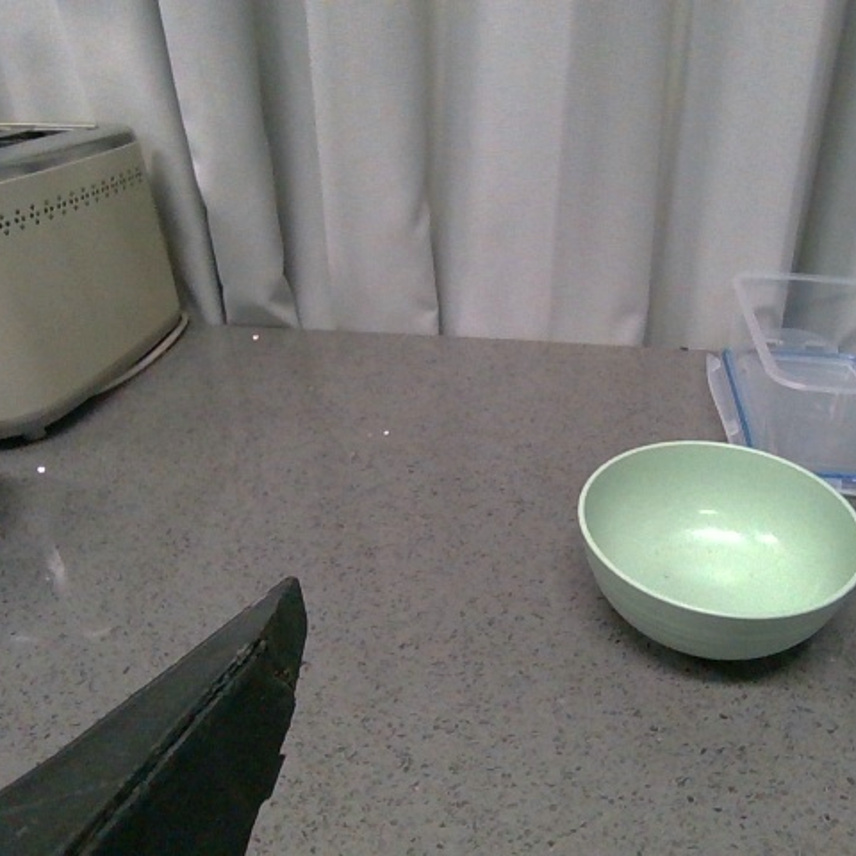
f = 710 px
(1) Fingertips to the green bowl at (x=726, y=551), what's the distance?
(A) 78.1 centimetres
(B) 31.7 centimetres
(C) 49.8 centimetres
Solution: B
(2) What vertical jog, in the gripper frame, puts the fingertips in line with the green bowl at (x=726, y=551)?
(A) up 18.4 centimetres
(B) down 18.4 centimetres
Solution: B
